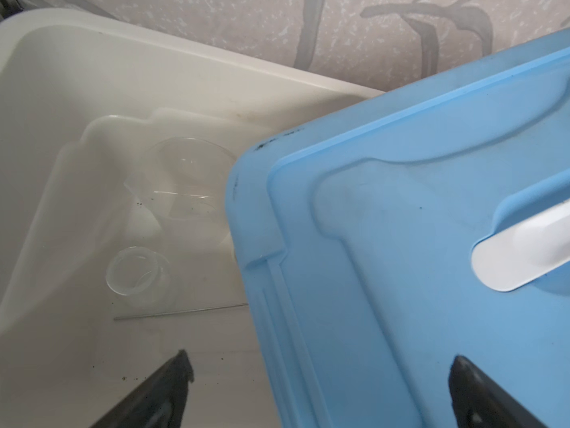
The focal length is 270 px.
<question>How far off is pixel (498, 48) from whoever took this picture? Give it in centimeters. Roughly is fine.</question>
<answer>about 34 cm</answer>
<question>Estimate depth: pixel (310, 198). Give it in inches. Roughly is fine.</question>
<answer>about 6 in</answer>
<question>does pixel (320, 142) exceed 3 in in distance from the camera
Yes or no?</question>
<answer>yes</answer>
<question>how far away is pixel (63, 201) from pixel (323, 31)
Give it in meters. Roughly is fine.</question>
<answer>about 0.34 m</answer>
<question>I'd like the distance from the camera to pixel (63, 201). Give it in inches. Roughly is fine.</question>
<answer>about 8 in</answer>
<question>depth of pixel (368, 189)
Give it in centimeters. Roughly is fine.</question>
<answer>about 15 cm</answer>
